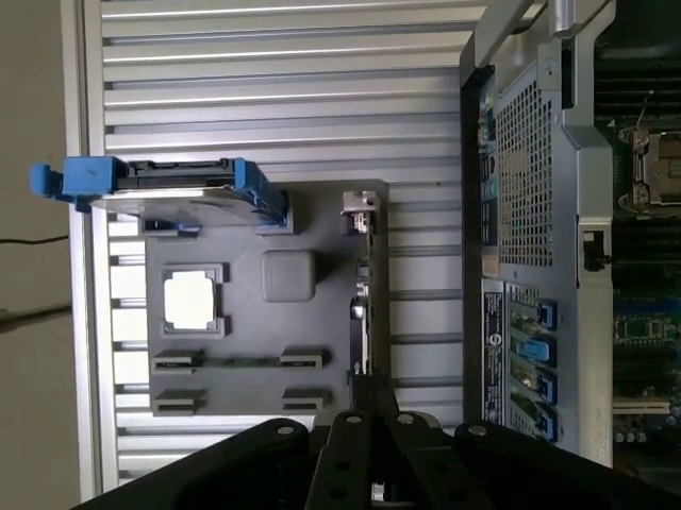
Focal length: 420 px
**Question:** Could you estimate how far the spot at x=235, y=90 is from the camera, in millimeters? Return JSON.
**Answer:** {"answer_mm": 377}

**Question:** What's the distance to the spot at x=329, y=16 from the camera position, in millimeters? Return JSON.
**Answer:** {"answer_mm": 373}

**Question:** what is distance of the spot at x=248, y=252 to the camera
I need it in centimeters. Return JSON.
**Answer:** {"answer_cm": 37.1}

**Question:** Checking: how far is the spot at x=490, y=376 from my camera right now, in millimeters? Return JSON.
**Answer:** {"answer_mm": 357}

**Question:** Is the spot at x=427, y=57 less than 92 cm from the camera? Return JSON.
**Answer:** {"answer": true}

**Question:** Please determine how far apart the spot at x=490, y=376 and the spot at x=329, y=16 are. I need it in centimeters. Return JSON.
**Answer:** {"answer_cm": 34.6}

